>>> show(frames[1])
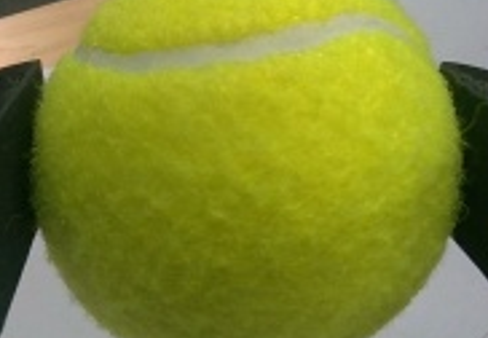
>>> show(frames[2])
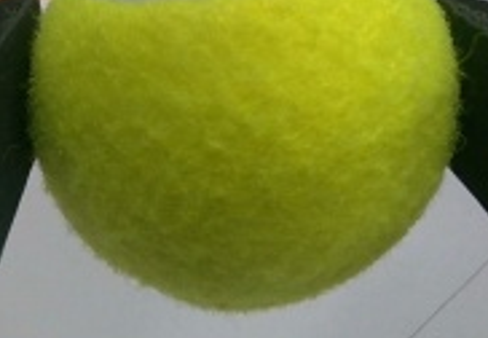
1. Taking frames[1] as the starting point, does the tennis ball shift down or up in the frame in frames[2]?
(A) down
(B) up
B
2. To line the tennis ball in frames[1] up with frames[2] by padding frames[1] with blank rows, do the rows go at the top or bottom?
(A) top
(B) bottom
B
